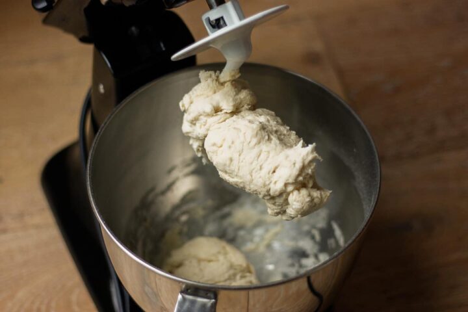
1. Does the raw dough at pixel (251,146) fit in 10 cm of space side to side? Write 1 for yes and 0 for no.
1
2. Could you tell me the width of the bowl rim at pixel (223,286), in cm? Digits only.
21.9
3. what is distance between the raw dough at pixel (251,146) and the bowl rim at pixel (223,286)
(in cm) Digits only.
11.2
